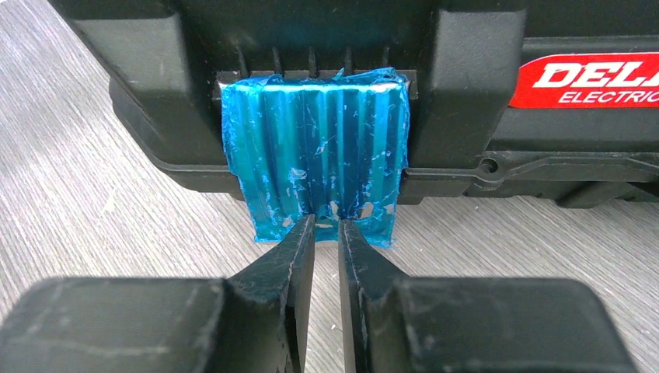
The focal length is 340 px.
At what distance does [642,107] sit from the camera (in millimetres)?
128

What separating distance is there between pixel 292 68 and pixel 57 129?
286mm

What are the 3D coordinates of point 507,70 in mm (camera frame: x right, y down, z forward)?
(57, -38, 107)

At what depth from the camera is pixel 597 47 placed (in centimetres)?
11.1

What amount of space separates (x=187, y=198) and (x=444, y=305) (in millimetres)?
260

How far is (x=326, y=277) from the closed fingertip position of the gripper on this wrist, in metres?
0.091

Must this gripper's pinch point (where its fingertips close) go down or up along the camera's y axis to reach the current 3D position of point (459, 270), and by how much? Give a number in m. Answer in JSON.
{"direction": "down", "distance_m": 0.039}

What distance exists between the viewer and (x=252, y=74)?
13.0cm

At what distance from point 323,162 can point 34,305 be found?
4.22 inches

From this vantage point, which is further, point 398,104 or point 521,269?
point 521,269

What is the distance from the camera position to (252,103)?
0.387 ft

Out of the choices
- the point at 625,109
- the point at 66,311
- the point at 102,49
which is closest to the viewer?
the point at 66,311

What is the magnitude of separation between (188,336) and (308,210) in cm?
11.8

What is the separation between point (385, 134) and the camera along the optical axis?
0.409ft

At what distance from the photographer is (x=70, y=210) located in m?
0.264

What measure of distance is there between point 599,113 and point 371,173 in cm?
9.4

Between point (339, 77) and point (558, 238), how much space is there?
20.0 cm

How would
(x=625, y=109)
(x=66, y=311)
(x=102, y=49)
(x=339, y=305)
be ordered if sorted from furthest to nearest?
(x=339, y=305) → (x=625, y=109) → (x=102, y=49) → (x=66, y=311)

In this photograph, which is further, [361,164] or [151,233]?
[151,233]

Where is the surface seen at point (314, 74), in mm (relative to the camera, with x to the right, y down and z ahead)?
(-6, -43, 126)

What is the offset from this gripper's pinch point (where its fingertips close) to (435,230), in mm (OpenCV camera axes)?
(77, 13, 88)

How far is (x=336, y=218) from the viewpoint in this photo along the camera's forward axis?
0.503ft

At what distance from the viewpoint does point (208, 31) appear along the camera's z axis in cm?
11.6

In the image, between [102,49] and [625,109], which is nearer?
[102,49]

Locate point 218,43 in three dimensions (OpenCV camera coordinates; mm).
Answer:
(-40, -52, 119)

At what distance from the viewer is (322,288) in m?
0.226

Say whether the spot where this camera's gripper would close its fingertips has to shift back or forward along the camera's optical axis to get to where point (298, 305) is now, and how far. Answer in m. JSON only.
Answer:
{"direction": "back", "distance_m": 0.056}
